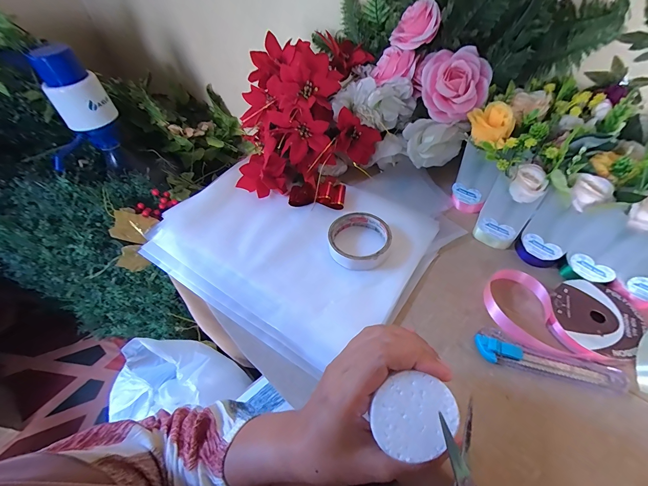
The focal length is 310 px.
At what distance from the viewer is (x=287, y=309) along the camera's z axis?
0.381m

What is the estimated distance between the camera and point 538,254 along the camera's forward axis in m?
0.403

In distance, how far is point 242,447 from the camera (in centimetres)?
26.0

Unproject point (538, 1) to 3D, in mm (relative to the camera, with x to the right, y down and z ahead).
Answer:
(245, -276, 352)

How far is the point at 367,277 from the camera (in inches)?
16.04

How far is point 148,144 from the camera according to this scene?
102.3cm

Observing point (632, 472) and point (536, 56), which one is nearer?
point (632, 472)

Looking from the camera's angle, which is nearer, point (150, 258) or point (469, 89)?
point (469, 89)

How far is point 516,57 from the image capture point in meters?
0.396

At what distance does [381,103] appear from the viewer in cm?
50.5

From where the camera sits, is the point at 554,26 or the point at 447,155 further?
the point at 447,155

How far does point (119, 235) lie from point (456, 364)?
81.7cm

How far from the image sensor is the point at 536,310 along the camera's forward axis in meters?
0.377

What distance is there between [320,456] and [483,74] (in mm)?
478

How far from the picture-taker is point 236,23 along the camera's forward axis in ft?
3.282

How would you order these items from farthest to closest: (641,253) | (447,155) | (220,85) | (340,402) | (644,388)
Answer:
1. (220,85)
2. (447,155)
3. (641,253)
4. (644,388)
5. (340,402)

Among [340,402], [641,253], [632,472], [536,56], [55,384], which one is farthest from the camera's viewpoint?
[55,384]

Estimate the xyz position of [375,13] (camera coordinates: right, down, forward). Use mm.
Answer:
(89, -396, 531)

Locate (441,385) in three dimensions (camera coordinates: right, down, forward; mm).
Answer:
(70, 86, 185)

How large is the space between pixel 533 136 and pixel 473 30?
0.188m

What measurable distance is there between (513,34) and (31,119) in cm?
126.6

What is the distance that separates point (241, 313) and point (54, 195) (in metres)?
0.721

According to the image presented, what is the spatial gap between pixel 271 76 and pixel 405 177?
10.90 inches
